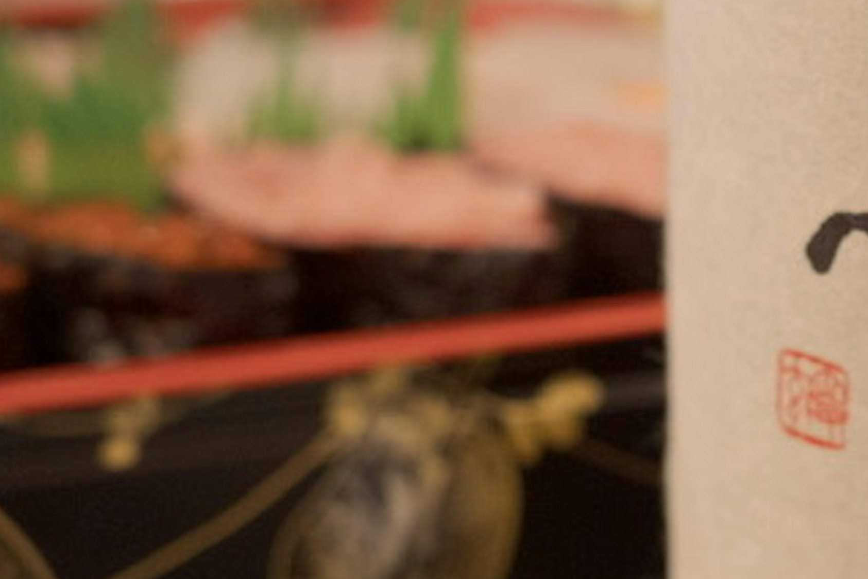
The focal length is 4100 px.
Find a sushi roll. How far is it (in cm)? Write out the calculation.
Pixel: (386, 227)
Endpoints: (175, 179), (567, 268)
Span in the image = √((567 − 175)² + (268 − 179)²) = 402 px
Physical span ≈ 4.8 cm
Depth = focal length × physical span / span in the image = 4100 × 4.8 / 402 = 49.0 cm
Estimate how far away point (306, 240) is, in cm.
48.3
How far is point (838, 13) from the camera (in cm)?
38.4
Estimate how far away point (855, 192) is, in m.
0.387
